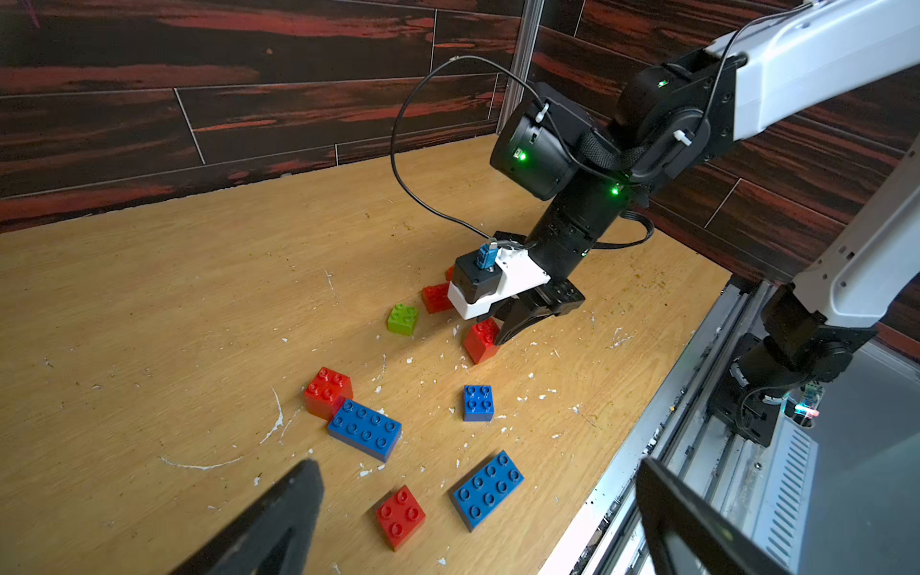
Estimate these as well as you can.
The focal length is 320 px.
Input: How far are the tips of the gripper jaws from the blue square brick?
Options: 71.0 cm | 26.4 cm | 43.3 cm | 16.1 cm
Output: 26.4 cm
